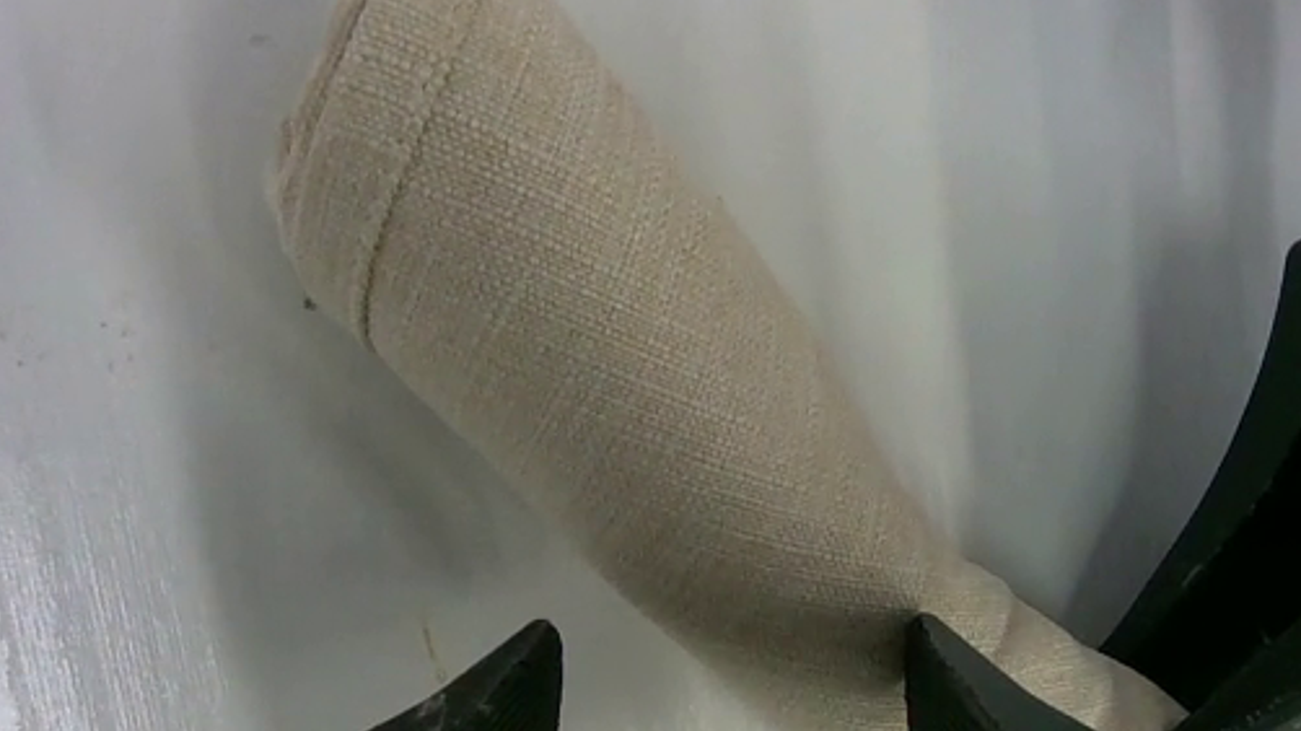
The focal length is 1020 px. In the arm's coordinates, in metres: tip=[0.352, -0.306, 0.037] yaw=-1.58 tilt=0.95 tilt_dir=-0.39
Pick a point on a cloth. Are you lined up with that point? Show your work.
Cloth: at (488, 211)
Going straight down, the gripper lands at: (713, 636)
Offset right in the picture ≈ -0.037 m
Offset up in the picture ≈ 0.056 m
Picture right, in the arm's axes = (cos(yaw), sin(yaw)) = (cos(-1.58), sin(-1.58)) = (-0.009, -1.000)
Picture up, in the arm's axes = (-sin(yaw), cos(yaw)) = (1.000, -0.009)
Move = offset right × picture right + offset up × picture up = -0.037 × (-0.009, -1.000) + 0.056 × (1.000, -0.009) = (0.056, 0.036) m
Goal = tip + move = (0.352, -0.306) + (0.056, 0.036) = (0.408, -0.270) m
Distance to move = √(0.056² + 0.036²) = 0.067 m
Lined up (within 0.02 m)? 0.067 ≥ 0.02, so no
